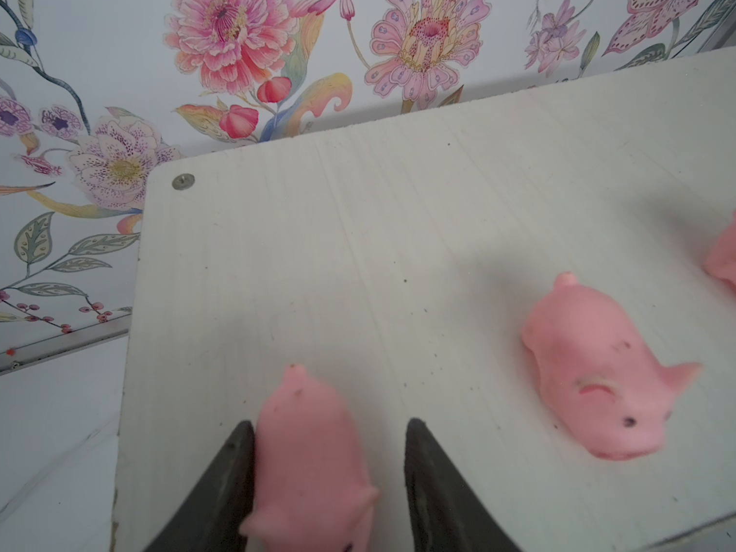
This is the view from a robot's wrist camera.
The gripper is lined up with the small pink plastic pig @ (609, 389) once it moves 7.5 cm to the right and 1.8 cm up.
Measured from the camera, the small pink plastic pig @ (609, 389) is 8.7 cm away.
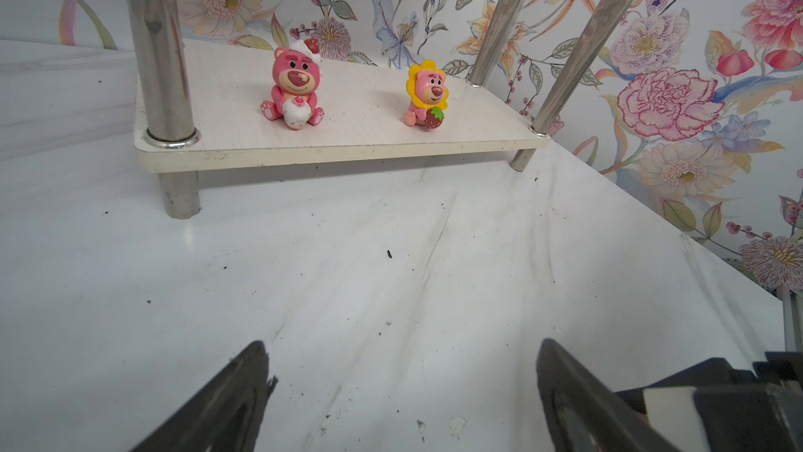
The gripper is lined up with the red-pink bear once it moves 8.3 cm to the left and 6.4 cm up.
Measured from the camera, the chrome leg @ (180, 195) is 22.2 cm away.
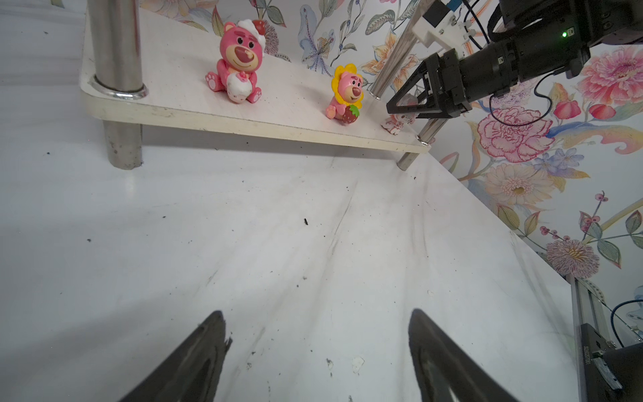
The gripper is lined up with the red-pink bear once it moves 6.3 cm to the left and 10.7 cm up.
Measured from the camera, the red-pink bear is 19.4 cm away.
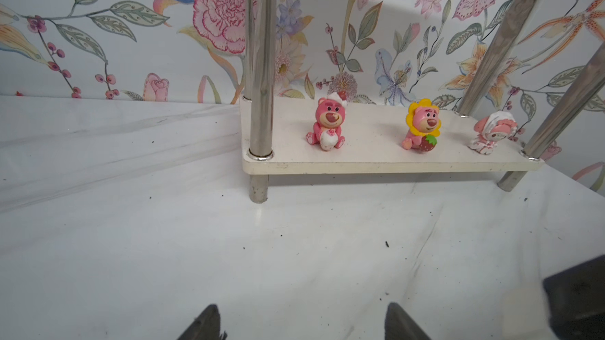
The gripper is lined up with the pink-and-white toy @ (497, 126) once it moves 29.3 cm to the right and 0.7 cm up.
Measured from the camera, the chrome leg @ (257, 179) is 28.0 cm away.
